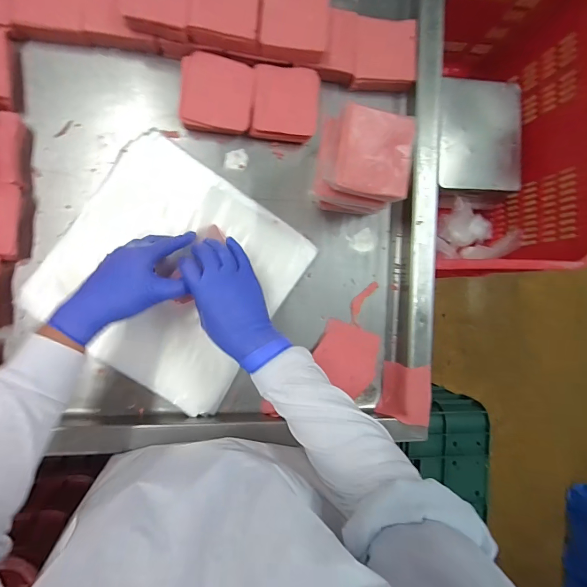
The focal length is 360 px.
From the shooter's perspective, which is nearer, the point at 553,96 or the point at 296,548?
the point at 296,548

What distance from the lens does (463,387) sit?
1739 mm

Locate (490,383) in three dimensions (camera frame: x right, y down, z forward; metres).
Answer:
(0.921, 0.421, 1.701)

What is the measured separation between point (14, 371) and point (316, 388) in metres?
0.28

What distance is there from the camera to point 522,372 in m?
1.62

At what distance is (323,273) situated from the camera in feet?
1.83

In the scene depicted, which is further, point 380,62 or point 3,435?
point 380,62

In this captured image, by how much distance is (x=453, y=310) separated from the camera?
1733 millimetres

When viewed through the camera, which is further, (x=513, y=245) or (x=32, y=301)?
(x=513, y=245)

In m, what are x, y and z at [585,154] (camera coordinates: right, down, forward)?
(0.538, -0.257, 0.669)

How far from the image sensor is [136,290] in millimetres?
395

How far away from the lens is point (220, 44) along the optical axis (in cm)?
48.6

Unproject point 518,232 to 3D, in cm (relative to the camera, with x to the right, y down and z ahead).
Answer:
(50.4, -13.6, 81.4)

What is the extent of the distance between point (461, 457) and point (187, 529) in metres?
0.85

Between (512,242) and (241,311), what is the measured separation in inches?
27.84

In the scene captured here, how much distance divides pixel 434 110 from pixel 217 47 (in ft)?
1.06

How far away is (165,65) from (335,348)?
1.598ft

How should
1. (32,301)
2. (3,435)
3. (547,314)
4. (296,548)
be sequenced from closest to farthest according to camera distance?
(296,548) → (3,435) → (32,301) → (547,314)

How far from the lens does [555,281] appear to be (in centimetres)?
150.2

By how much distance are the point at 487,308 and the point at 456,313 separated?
13.4 cm

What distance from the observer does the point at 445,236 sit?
0.81 meters

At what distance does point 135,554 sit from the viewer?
0.22m

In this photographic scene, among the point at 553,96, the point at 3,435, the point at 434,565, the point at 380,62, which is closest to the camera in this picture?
the point at 434,565
